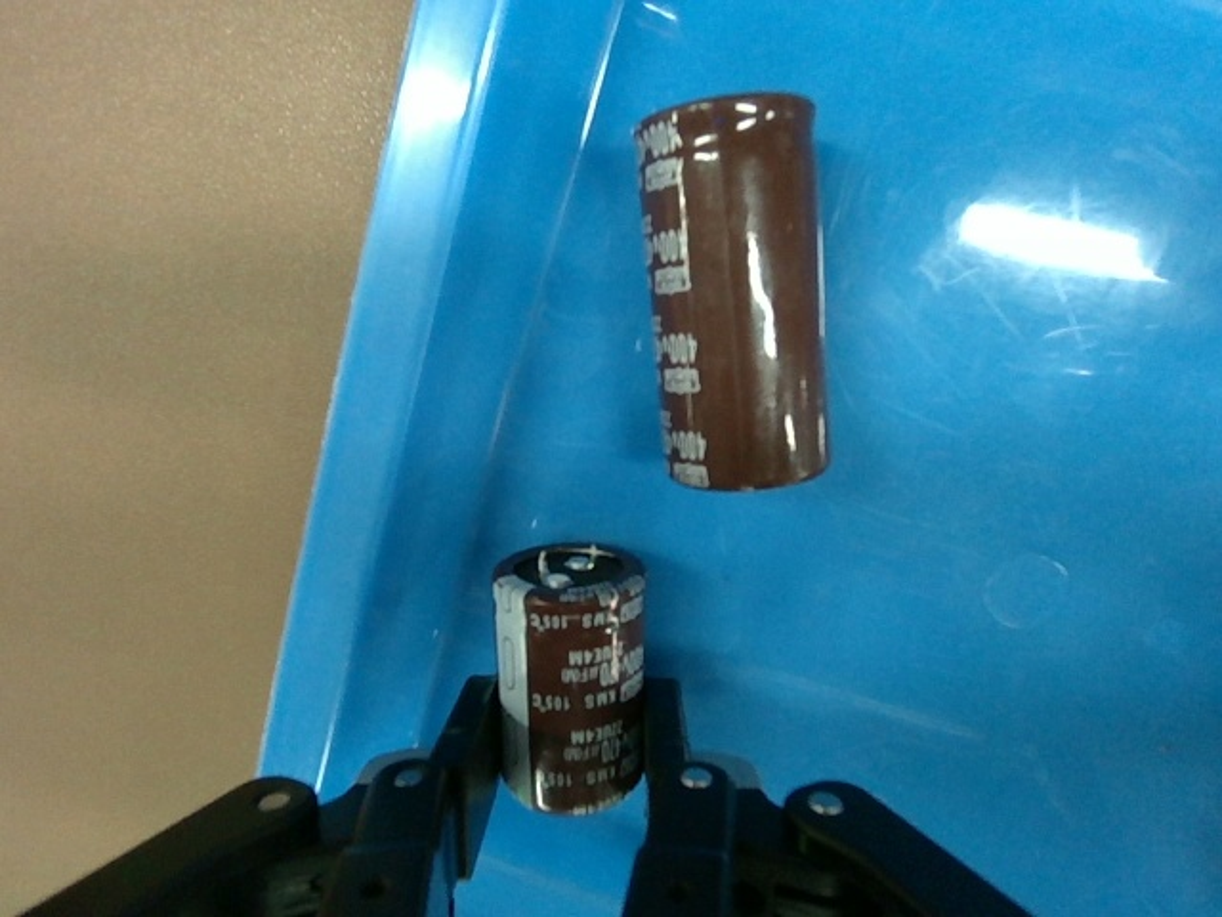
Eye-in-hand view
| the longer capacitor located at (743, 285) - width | 2.7 cm |
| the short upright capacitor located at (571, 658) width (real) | 2.8 cm |
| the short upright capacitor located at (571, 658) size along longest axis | 5.2 cm |
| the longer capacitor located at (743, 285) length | 6.0 cm |
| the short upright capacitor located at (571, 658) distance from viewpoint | 13.3 cm |
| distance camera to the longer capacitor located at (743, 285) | 11.4 cm |
